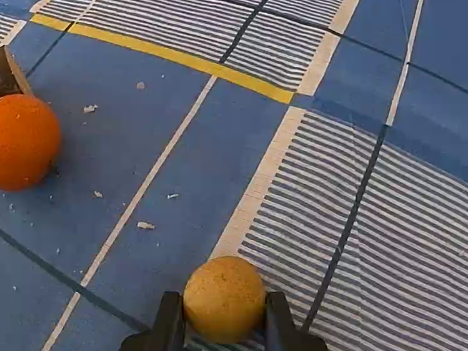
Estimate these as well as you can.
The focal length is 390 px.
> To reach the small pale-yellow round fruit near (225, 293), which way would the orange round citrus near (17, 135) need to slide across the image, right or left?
right
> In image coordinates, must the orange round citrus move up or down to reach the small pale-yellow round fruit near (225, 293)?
down
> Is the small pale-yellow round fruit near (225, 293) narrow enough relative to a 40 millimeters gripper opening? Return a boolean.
true
